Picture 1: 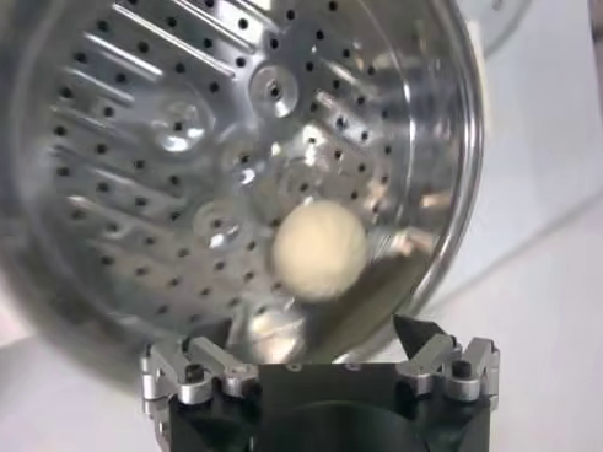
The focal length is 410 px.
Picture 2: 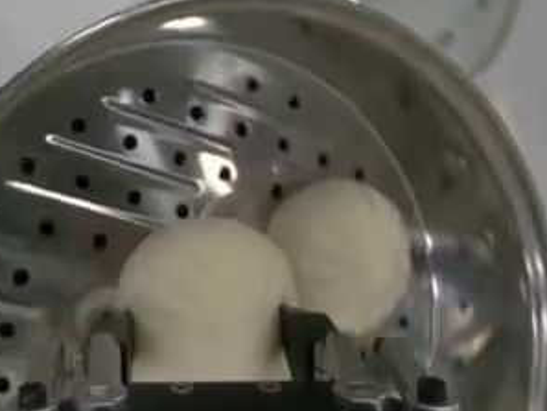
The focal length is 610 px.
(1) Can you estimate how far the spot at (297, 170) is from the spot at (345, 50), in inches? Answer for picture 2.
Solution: Around 2.5 inches.
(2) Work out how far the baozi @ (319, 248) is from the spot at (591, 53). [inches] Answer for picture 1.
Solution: Around 22.3 inches, point to point.
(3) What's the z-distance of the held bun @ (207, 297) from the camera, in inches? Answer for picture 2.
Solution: Depth: 8.8 inches.
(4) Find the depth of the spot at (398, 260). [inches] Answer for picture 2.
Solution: I'd estimate 11.4 inches.
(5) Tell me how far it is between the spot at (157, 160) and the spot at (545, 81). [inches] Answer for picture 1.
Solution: Close to 21.7 inches.
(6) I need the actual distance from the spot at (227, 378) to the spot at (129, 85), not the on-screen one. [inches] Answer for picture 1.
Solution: 7.7 inches or so.
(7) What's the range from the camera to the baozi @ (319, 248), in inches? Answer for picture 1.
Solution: Estimated at 11.7 inches.
